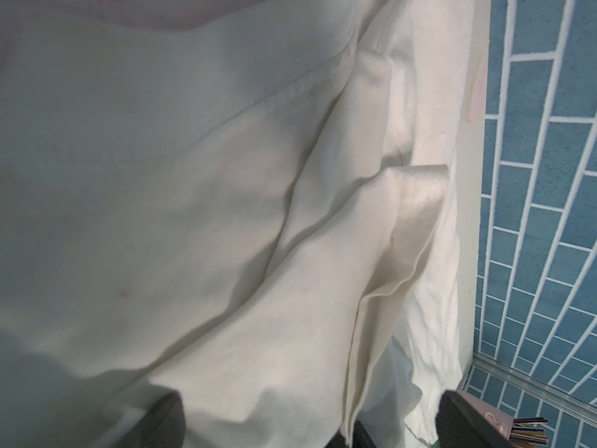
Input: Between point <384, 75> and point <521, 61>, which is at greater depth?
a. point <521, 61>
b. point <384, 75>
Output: a
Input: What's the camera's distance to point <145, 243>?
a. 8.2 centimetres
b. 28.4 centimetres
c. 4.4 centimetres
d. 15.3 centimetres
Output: a
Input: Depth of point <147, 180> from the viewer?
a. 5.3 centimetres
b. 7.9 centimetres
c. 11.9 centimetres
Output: b
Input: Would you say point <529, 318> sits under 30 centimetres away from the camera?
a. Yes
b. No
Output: b
